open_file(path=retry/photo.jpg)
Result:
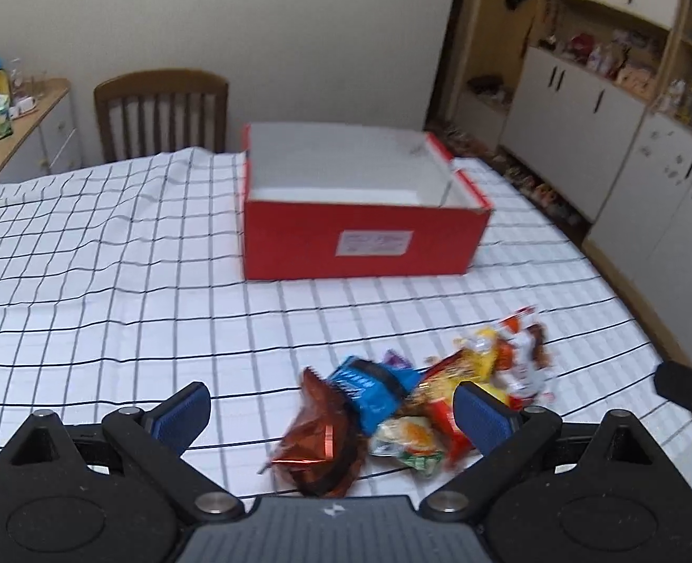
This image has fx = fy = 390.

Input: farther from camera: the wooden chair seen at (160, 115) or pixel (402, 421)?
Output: wooden chair seen at (160, 115)
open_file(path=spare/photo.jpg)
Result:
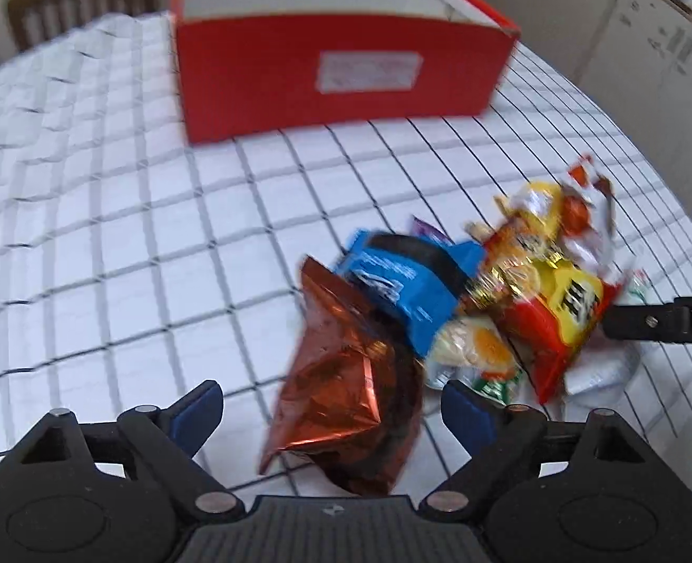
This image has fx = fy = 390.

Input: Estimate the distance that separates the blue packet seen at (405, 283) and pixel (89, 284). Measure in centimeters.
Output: 18
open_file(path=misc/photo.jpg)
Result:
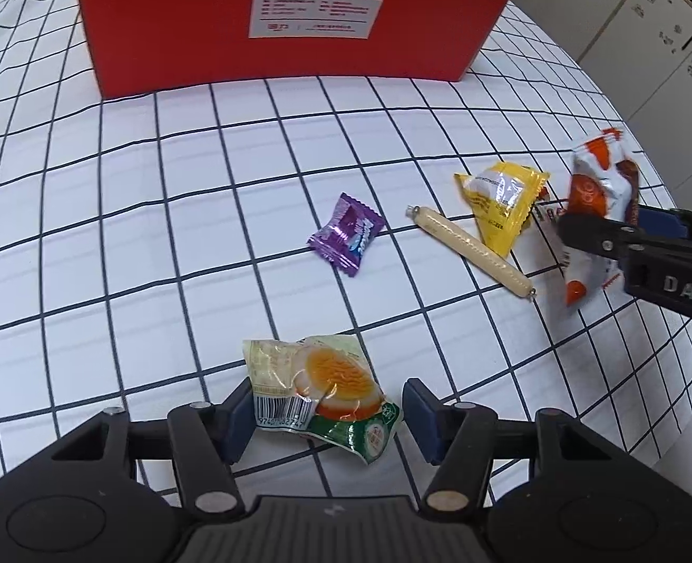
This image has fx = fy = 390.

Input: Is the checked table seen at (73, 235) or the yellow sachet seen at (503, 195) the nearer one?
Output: checked table
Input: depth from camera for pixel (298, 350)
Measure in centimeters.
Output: 14
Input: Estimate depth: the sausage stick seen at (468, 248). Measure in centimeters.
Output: 21
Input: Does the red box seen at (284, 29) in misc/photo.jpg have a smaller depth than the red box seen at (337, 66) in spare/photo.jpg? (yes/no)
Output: Yes.
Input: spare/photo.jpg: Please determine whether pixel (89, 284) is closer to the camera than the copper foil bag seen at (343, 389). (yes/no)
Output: No.
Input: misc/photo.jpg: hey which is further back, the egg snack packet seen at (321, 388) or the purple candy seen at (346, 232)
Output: purple candy
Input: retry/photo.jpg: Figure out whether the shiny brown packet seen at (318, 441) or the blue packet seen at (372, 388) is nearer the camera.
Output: shiny brown packet
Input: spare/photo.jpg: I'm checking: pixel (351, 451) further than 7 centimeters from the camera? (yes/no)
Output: Yes.
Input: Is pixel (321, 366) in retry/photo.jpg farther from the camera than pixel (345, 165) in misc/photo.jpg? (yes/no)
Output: Yes.
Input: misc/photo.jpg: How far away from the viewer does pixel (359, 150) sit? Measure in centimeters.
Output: 23
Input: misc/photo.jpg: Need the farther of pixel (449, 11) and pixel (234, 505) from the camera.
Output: pixel (449, 11)
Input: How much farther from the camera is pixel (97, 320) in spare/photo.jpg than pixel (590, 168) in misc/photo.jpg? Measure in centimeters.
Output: 3
